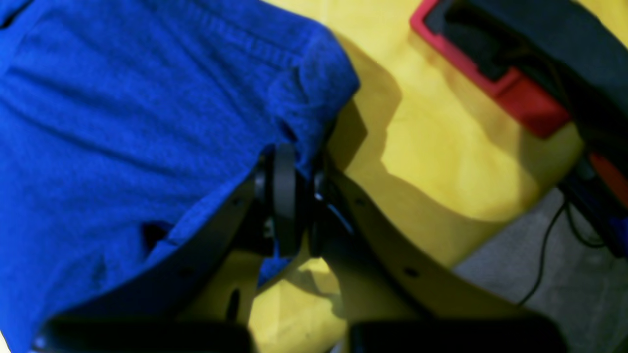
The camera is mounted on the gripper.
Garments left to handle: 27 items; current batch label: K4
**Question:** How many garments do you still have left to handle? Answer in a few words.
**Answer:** 27 items

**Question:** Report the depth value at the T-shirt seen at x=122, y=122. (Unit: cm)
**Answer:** 15.2

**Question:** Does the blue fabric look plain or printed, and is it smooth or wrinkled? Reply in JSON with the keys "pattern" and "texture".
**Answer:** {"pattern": "plain", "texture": "wrinkled"}

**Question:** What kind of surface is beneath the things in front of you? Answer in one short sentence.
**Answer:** They are on a yellow surface, with a grey area beyond its edge.

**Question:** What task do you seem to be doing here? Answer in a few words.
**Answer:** Gripping or handling blue fabric

